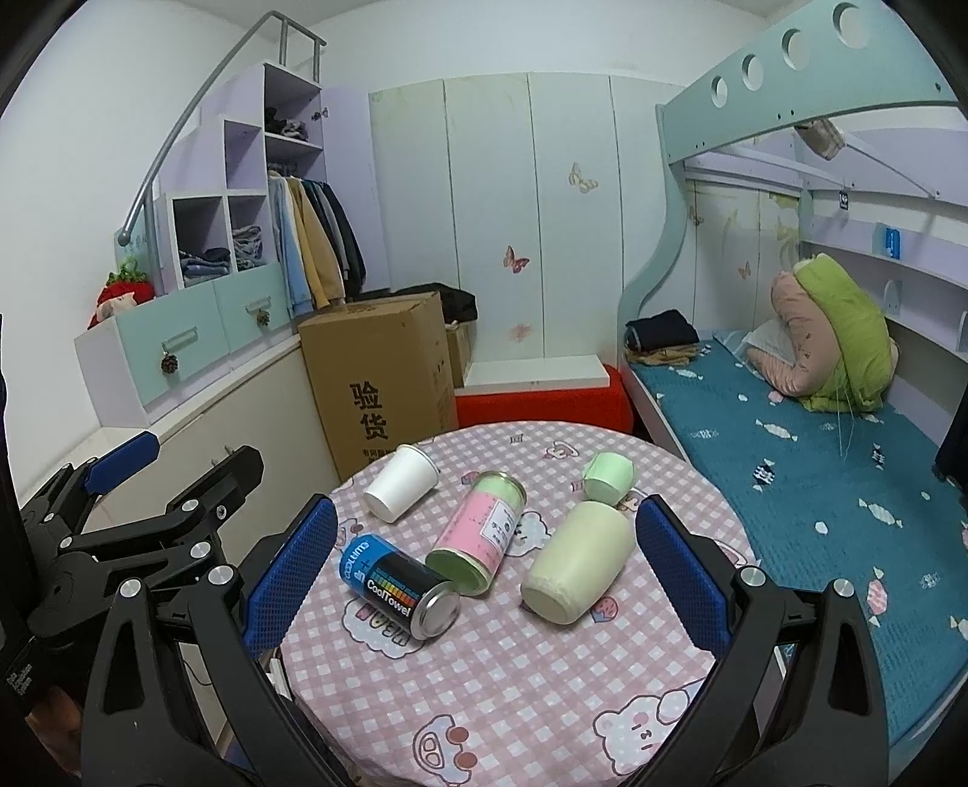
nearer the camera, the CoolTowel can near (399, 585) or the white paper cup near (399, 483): the CoolTowel can
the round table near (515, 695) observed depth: 23.2cm
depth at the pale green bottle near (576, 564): 28.4cm
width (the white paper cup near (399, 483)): 6.2cm
